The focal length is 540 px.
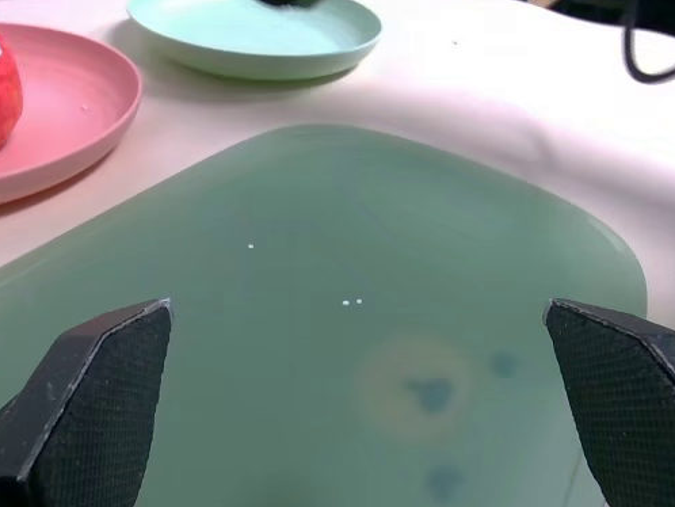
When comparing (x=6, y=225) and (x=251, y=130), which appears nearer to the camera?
(x=6, y=225)

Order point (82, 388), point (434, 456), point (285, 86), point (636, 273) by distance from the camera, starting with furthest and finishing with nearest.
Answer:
point (285, 86), point (636, 273), point (434, 456), point (82, 388)

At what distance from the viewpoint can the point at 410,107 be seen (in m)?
0.364

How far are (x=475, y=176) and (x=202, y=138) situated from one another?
151 mm

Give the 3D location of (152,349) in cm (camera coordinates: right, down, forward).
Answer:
(-3.2, 1.6, 8.9)

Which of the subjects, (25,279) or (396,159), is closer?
(25,279)

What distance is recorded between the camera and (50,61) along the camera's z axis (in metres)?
0.329

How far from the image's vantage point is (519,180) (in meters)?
0.298

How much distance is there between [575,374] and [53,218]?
216 mm

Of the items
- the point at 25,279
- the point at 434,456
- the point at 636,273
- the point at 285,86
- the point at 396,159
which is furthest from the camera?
the point at 285,86

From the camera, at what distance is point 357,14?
0.450m

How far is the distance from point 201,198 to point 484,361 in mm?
145

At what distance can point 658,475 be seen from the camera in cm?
7.1

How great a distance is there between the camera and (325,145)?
0.994ft

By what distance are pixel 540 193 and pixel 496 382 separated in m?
0.144

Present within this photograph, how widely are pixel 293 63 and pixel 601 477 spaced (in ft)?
1.048

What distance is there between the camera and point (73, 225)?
22.6 cm

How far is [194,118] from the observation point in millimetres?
315

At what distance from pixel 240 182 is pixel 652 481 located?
221mm

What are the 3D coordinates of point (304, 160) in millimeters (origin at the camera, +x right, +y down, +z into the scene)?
(-18, -49, 286)

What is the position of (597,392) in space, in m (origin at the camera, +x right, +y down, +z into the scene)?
(0.041, 0.022, 0.086)

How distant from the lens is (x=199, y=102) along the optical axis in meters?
0.334

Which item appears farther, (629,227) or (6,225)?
(629,227)
